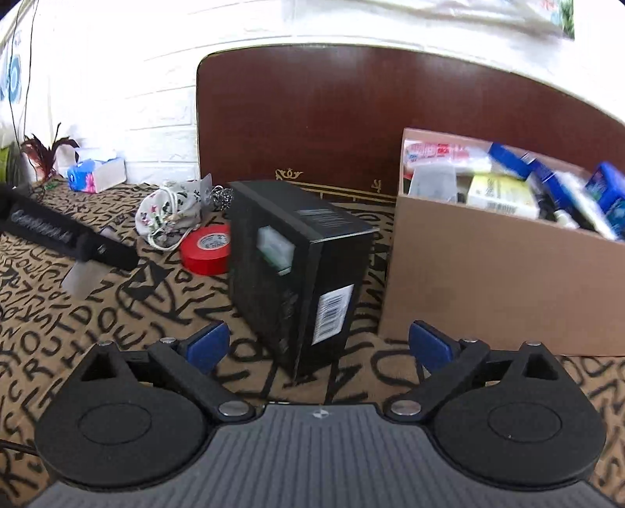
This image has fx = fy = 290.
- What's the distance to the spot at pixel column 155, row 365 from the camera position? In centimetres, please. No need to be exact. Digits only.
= 7
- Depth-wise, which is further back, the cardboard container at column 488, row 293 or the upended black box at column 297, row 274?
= cardboard container
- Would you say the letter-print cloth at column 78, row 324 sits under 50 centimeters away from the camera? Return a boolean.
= true
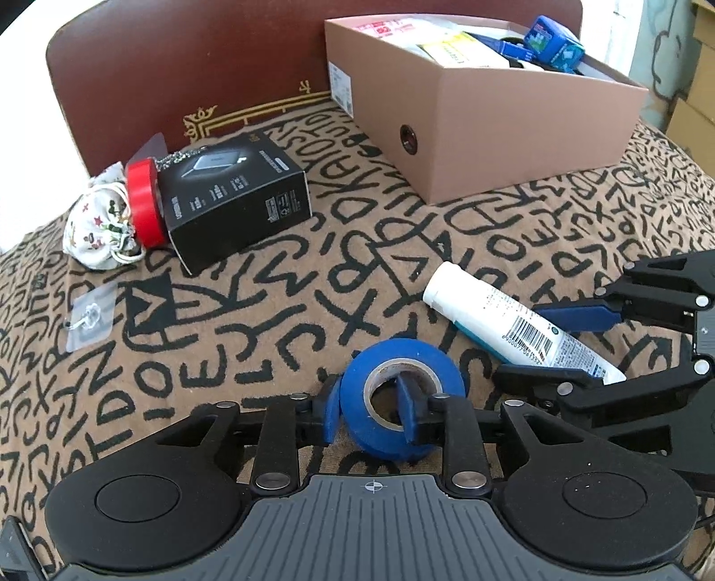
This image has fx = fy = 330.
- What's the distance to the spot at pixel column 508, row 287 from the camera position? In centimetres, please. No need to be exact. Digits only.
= 20
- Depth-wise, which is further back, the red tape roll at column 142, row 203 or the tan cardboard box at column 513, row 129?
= tan cardboard box
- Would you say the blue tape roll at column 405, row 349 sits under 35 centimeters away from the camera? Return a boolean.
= true
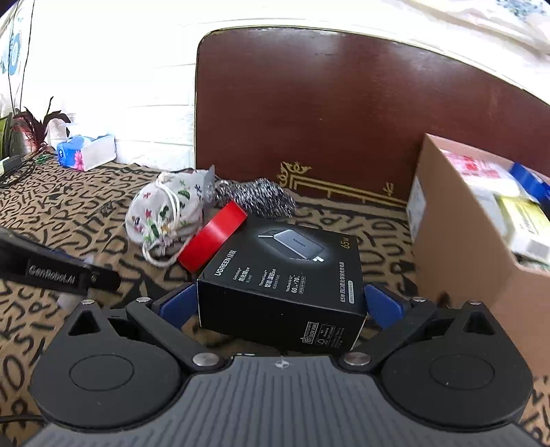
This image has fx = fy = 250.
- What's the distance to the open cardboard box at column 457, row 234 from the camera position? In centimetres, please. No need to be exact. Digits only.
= 15
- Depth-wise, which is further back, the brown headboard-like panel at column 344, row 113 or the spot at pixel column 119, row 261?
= brown headboard-like panel at column 344, row 113
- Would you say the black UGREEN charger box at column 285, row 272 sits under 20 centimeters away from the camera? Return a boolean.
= true
